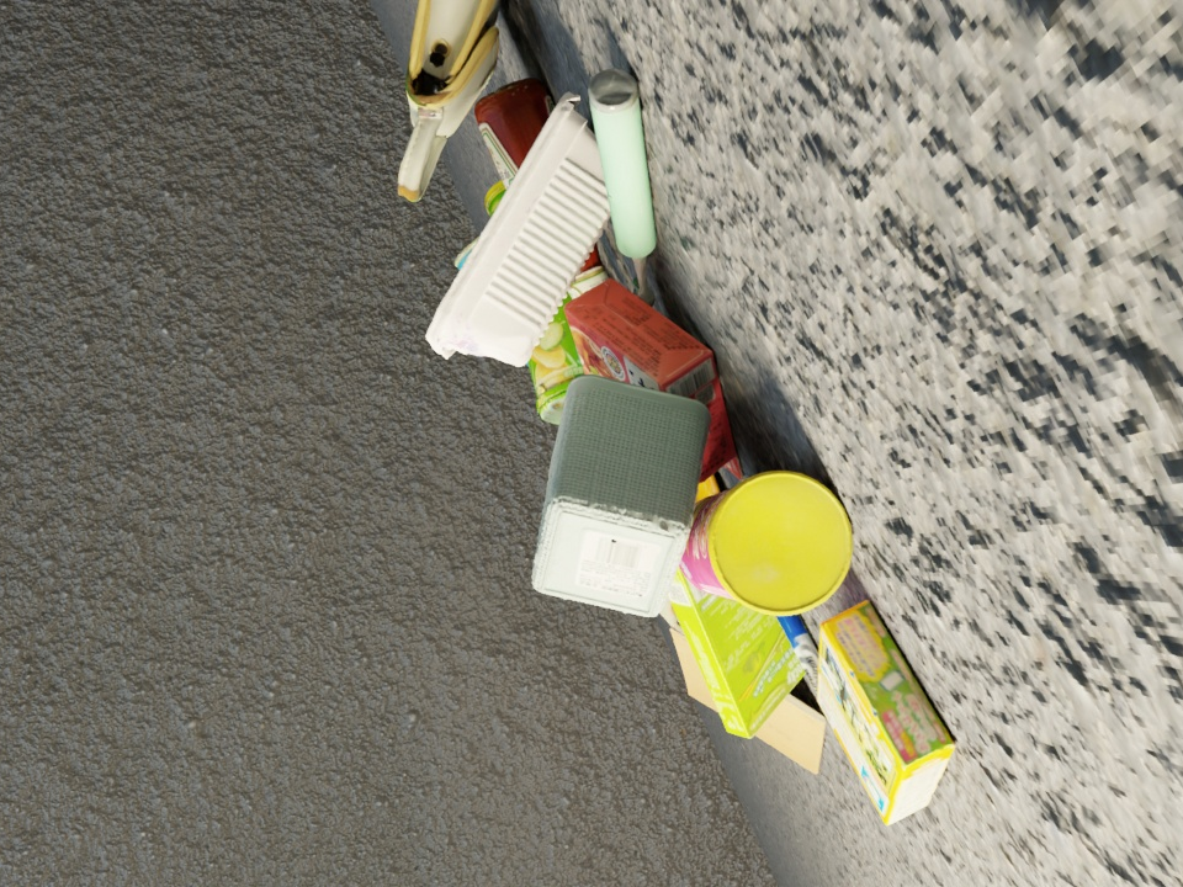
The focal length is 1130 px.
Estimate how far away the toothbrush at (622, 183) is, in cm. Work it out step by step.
Edges: (610, 68), (640, 294)
True span across the line of sight ~ 13.6 cm
Span in pixels = sqrt((640 - 610)**2 + (294 - 68)**2) = 228 px
Distance from the camera = focal length * true span / span in pixels = 1130 * 13.6 / 228 = 67.4 cm
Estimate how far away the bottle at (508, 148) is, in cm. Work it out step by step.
Edges: (519, 80), (583, 272)
True span across the line of sight ~ 15.7 cm
Span in pixels = sqrt((583 - 519)**2 + (272 - 80)**2) = 202 px
Distance from the camera = focal length * true span / span in pixels = 1130 * 15.7 / 202 = 87.8 cm
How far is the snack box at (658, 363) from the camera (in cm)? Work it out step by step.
Edges: (565, 304), (738, 468)
True span across the line of sight ~ 16.2 cm
Span in pixels = sqrt((738 - 565)**2 + (468 - 304)**2) = 238 px
Distance from the camera = focal length * true span / span in pixels = 1130 * 16.2 / 238 = 76.9 cm
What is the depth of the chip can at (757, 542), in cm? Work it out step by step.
Edges: (681, 557), (853, 556)
True span across the line of sight ~ 9.9 cm
Span in pixels = sqrt((853 - 681)**2 + (557 - 556)**2) = 172 px
Distance from the camera = focal length * true span / span in pixels = 1130 * 9.9 / 172 = 65.0 cm
